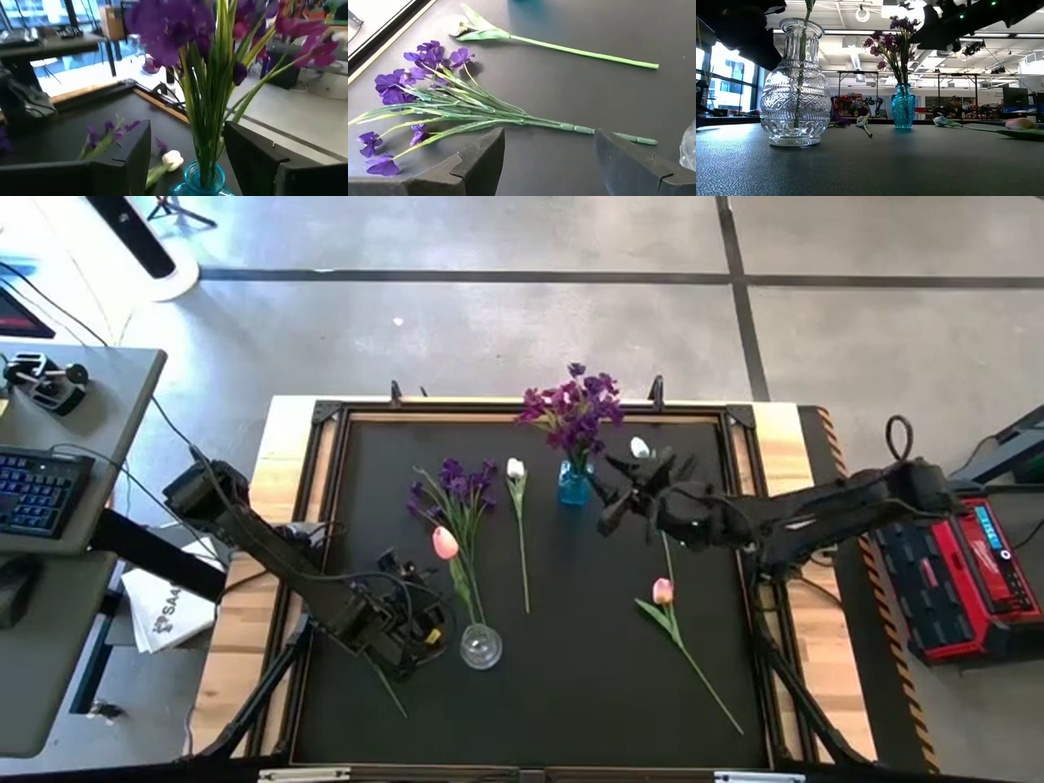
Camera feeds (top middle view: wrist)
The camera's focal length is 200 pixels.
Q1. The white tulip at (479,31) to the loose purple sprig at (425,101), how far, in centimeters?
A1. Around 13.0 cm, point to point.

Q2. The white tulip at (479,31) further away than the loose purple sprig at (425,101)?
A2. yep

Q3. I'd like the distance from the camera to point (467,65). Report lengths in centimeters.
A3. That's 30.3 cm.

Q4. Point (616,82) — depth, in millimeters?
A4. Estimated at 218 mm.

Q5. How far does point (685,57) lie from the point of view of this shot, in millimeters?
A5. Its depth is about 209 mm.

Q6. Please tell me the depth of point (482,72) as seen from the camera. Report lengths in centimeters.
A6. Maybe 28.7 cm.

